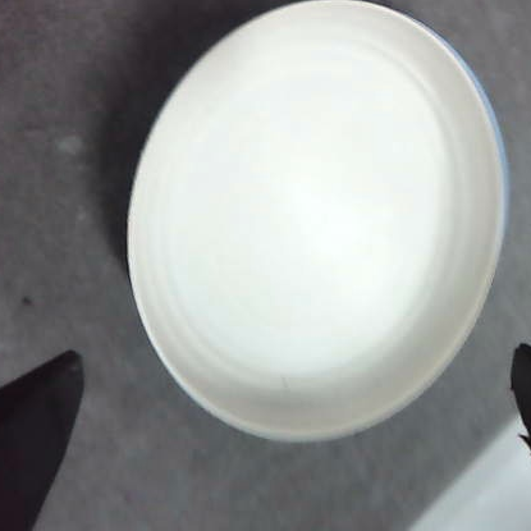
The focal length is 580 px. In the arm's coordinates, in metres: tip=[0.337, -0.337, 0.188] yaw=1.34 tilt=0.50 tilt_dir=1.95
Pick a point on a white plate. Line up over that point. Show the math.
White plate: pixel (316, 216)
Spot straight below the gripper: (165, 267)
Offset right in the image ≈ 0.075 m
Offset up in the image ≈ 0.021 m
Image right, in the arm's axes = (cos(yaw), sin(yaw)) = (cos(1.34), sin(1.34)) = (0.229, 0.973)
Image up, in the arm's axes = (-sin(yaw), cos(yaw)) = (-0.973, 0.229)
Move = offset right × image right + offset up × image up = 0.075 × (0.229, 0.973) + 0.021 × (-0.973, 0.229) = (-0.003, 0.078) m
New position = tip + move = (0.337, -0.337) + (-0.003, 0.078) = (0.334, -0.259) m
Length of the move = √((-0.003)² + 0.078²) = 0.078 m
Lined up to begin with (within 0.02 m)? 0.078 ≥ 0.02, so no
